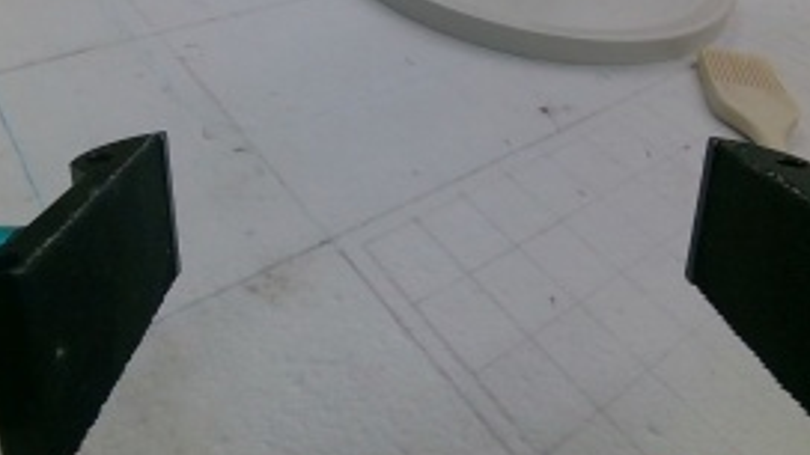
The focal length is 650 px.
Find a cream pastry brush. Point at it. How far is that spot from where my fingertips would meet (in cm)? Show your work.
Where the fingertips would meet: at (424, 179), depth ~ 11.4 cm
Cream pastry brush: at (748, 99), depth ~ 26.4 cm
Ahead = object depth - fingertip depth = 26.4 - 11.4 = 15.0 cm
Right of the fingertips ~ 14.6 cm
Down from the fingertips ~ -2.3 cm
Distance = sqrt(ahead**2 + right**2 + down**2) = sqrt(15.0**2 + 14.6**2 + (-2.3)**2) = 21.1 cm
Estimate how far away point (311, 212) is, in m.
0.19
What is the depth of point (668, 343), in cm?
17.2
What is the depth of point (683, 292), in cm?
18.5
